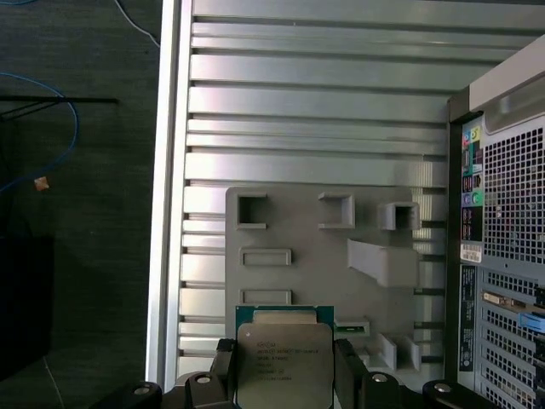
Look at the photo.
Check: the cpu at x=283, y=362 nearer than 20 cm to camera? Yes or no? Yes.
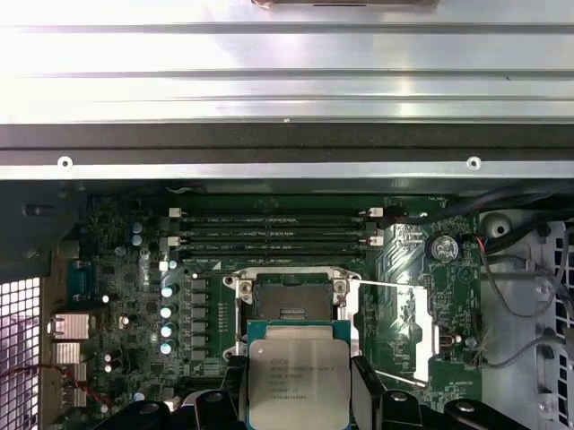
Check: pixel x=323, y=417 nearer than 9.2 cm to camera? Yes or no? No.
